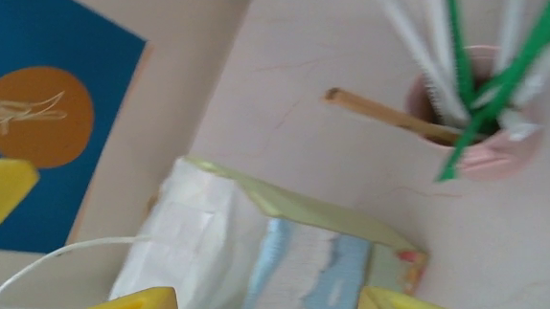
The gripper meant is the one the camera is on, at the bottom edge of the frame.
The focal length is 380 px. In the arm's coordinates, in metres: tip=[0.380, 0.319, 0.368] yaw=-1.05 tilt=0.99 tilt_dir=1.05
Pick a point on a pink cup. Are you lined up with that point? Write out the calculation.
Pink cup: at (492, 159)
Where the gripper would land if lowered vertically: (494, 305)
Error right in the picture ≈ 0.031 m
Error up in the picture ≈ 0.118 m
Picture right, in the arm's axes = (cos(yaw), sin(yaw)) = (cos(-1.05), sin(-1.05)) = (0.498, -0.867)
Picture up, in the arm's axes = (-sin(yaw), cos(yaw)) = (0.867, 0.498)
Move = error right * picture right + error up * picture up = 0.031 * (0.498, -0.867) + 0.118 * (0.867, 0.498) = (0.118, 0.032) m
Target = tip + move = (0.380, 0.319) + (0.118, 0.032) = (0.498, 0.351) m
Distance to move = sqrt(0.118^2 + 0.032^2) = 0.122 m
Lined up (within 0.02 m)? 0.122 >= 0.02, so no
